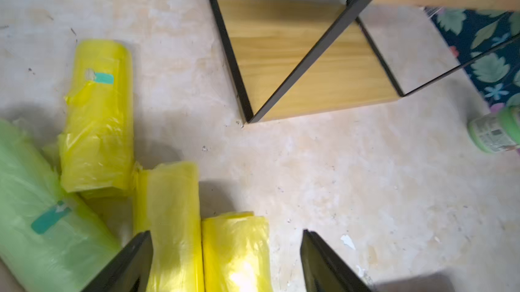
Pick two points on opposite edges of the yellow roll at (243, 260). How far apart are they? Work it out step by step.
True span ≈ 5.0 cm
Endpoints: (204, 263), (269, 259)
Span in the image = √((269 − 204)² + (263 − 259)²) = 65 px
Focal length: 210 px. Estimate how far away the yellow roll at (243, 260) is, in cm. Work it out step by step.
Depth = focal length × true span / span in the image = 210 × 5.0 / 65 = 16.2 cm
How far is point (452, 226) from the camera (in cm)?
28.5
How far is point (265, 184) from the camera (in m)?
0.234
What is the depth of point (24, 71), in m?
0.213
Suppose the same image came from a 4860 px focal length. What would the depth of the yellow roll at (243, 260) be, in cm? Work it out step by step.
Depth = focal length × true span / span in the image = 4860 × 5.0 / 65 = 373.8 cm
